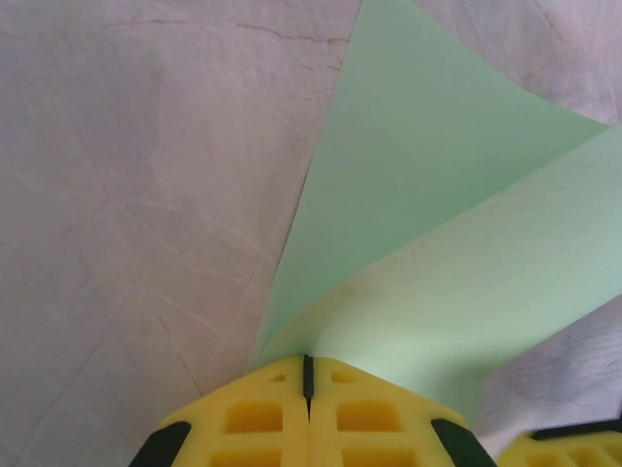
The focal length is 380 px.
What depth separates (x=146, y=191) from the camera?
6.4 centimetres

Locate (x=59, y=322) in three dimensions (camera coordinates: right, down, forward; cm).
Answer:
(-4.1, 1.5, 6.3)

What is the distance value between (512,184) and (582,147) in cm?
3.6

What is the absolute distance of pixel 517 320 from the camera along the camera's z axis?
14.4 centimetres

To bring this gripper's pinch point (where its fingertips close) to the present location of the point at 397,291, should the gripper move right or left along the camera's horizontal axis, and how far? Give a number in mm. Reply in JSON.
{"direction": "right", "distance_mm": 24}

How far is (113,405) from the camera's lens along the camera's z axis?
7.2cm

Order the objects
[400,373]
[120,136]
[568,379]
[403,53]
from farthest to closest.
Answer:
[568,379] > [400,373] > [403,53] > [120,136]

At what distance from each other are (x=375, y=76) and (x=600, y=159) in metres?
0.106

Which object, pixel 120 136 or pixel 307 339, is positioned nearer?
pixel 120 136

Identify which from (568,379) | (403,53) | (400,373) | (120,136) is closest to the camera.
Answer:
(120,136)

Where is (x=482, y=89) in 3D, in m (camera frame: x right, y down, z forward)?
(0.046, -0.037, 0.097)

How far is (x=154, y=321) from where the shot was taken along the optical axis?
0.071m

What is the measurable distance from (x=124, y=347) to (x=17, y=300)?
19 mm

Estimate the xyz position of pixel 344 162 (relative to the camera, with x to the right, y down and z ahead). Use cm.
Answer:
(0.8, -1.6, 8.3)

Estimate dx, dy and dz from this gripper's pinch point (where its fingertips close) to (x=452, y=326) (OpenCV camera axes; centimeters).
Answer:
(4.6, -0.6, 2.9)

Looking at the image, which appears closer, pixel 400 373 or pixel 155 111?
pixel 155 111

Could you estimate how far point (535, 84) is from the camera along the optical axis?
4.34 inches

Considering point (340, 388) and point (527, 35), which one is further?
point (527, 35)

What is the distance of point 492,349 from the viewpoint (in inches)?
5.52

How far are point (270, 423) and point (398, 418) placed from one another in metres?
0.024

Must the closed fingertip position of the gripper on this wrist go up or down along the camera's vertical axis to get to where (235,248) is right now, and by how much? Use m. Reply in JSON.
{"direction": "up", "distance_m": 0.032}

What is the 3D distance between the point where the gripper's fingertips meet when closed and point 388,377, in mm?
31

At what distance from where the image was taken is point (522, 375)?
0.525 ft

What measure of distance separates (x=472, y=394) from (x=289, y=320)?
0.312 ft

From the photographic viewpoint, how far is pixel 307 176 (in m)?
0.080

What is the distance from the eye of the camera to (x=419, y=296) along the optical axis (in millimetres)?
108

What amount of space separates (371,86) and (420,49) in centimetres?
1.5
